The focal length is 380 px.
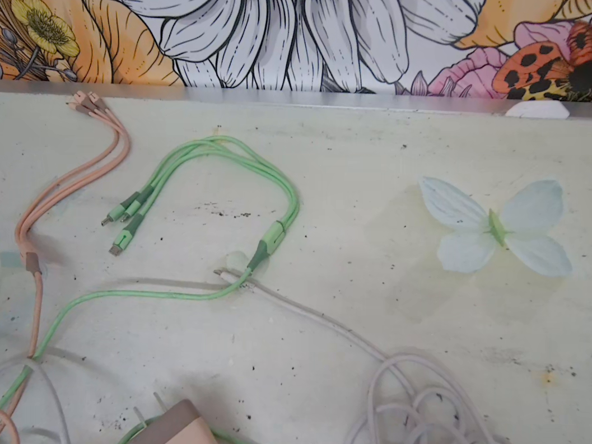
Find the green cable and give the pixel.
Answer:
(261, 166)

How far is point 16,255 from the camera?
0.314m

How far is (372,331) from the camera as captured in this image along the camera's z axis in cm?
24.4

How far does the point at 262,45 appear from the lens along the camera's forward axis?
0.394m

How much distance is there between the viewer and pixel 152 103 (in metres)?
0.405

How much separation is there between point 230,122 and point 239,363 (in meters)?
0.223

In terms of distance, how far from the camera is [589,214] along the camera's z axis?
27.9cm

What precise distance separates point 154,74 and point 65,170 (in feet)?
0.485

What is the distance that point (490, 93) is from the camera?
38.3 centimetres

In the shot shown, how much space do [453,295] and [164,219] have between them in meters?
0.233

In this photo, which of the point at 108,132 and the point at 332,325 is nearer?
the point at 332,325

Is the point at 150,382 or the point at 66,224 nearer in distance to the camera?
the point at 150,382

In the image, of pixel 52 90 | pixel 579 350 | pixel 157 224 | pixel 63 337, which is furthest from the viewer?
pixel 52 90

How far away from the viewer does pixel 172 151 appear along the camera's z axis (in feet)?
1.170

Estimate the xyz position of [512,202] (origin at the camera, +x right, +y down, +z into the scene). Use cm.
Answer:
(16.5, -1.2, 29.1)

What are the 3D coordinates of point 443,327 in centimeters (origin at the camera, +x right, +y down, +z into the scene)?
(9.7, 6.6, 24.1)

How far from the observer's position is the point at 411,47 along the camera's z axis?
0.366m

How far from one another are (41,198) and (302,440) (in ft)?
0.996
